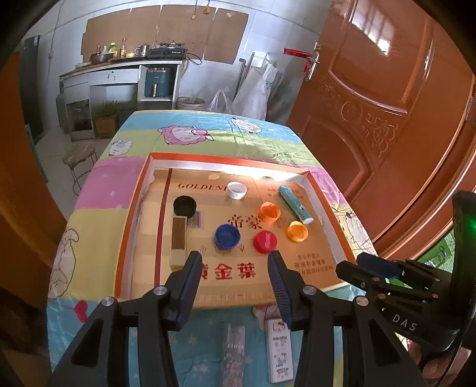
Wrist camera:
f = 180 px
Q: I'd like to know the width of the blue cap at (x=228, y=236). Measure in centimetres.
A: Approximately 3.2 cm.
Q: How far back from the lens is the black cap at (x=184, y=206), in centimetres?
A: Approximately 22.5 cm.
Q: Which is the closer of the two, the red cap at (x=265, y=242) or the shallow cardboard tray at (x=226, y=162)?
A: The red cap.
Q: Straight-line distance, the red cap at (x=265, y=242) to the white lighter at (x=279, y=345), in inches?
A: Approximately 5.0 in.
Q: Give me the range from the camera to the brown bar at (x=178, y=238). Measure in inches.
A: Approximately 7.5 in.
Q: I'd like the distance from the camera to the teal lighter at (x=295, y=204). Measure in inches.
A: Approximately 11.2 in.
